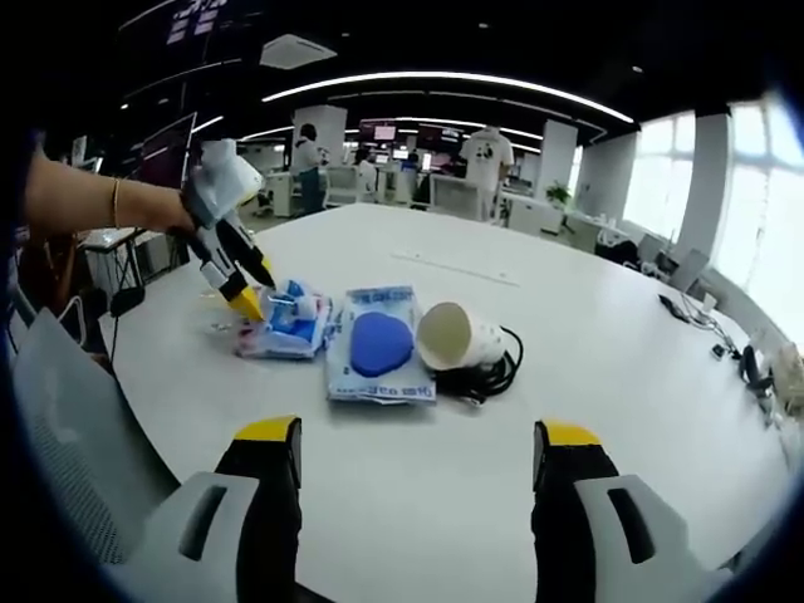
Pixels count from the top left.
From this photo, how wide is the paper cup at 454,339 in millimeters? Roughly is fine.
58 mm.
If I'm looking through this camera, how far away is the paper cup at 454,339 in millimeters? Roughly is fine.
252 mm.
What's the span of the paper cup at 454,339 along its longest direction in millimeters? Roughly is fine.
95 mm.
